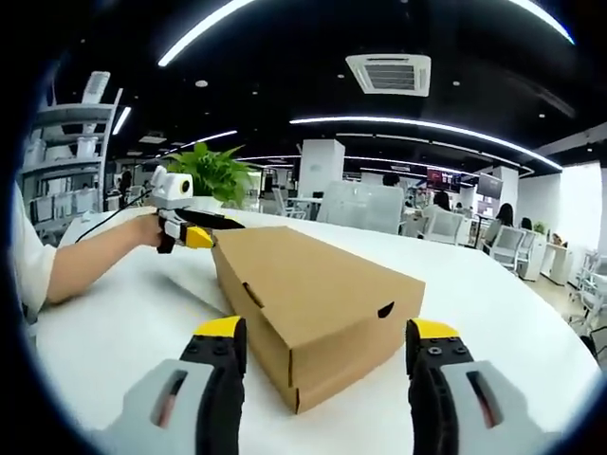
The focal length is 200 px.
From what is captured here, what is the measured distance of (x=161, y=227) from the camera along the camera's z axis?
25.4 cm

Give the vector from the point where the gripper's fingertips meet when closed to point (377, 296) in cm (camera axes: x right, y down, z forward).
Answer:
(3.8, -0.1, 2.8)

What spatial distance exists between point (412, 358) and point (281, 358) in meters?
0.077

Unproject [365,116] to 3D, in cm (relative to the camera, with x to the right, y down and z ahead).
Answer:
(90.9, -225.0, 337.1)

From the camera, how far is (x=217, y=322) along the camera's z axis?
0.090m

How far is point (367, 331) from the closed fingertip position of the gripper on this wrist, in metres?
0.031

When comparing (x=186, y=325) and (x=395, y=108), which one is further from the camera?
(x=395, y=108)

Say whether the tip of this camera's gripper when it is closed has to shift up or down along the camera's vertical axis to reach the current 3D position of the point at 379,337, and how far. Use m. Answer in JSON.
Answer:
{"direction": "down", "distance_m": 0.037}

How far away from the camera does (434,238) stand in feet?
7.176

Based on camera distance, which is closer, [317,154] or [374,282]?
[374,282]

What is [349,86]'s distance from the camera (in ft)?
7.857

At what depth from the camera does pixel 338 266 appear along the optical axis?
222mm

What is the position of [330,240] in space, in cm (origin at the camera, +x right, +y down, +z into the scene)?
(4.2, 3.4, 73.2)

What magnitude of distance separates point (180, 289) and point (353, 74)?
2929mm

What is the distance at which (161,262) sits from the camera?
0.353 meters

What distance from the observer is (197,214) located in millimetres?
329

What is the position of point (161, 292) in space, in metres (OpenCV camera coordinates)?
(-0.266, 0.104, 0.248)

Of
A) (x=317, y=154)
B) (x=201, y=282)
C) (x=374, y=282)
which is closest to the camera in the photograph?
(x=374, y=282)

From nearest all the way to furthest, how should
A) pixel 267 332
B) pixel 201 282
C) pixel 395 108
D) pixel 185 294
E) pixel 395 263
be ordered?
1. pixel 267 332
2. pixel 185 294
3. pixel 201 282
4. pixel 395 263
5. pixel 395 108

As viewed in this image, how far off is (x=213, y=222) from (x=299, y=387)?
0.334 m

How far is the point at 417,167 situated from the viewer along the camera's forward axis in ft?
16.236

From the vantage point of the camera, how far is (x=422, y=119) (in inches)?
117.51

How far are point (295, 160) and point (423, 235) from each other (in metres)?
4.018

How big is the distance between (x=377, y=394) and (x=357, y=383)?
25mm

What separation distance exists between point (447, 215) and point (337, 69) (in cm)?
235.0

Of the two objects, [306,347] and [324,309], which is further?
[324,309]

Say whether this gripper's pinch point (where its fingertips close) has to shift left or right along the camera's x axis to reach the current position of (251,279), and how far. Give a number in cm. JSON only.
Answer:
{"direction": "left", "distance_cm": 7.1}
